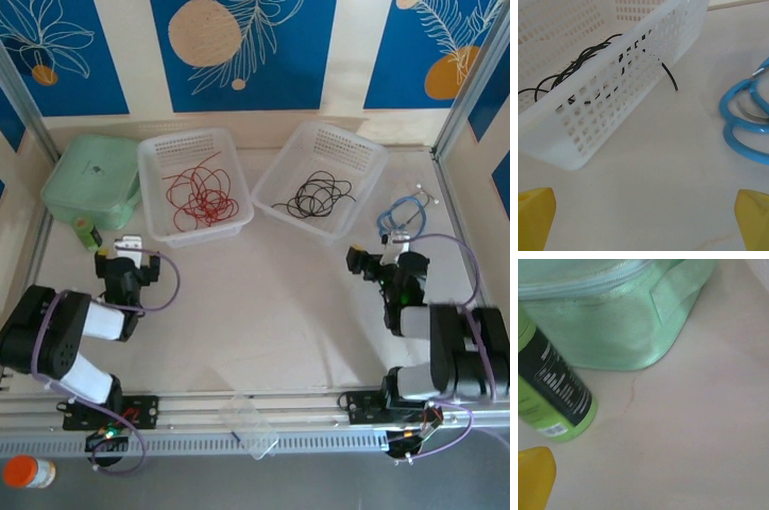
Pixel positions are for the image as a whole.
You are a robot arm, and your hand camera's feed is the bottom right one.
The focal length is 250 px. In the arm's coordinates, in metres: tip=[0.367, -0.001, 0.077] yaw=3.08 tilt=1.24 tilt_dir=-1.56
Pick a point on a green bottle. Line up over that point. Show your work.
Green bottle: at (531, 381)
Going straight down, the gripper lands at: (706, 509)
Error right in the picture ~ -0.091 m
Error up in the picture ~ 0.060 m
Picture right, in the arm's axes = (cos(yaw), sin(yaw)) = (cos(3.08), sin(3.08)) = (-0.998, 0.062)
Picture up, in the arm's axes = (-sin(yaw), cos(yaw)) = (-0.062, -0.998)
Move = error right * picture right + error up * picture up = -0.091 * (-0.998, 0.062) + 0.060 * (-0.062, -0.998) = (0.087, -0.066) m
Goal = tip + move = (0.367, -0.001) + (0.087, -0.066) = (0.454, -0.067) m
Distance to move = sqrt(0.087**2 + (-0.066)**2) = 0.109 m
Lined up before moving (within 0.02 m)? 0.109 >= 0.02, so no
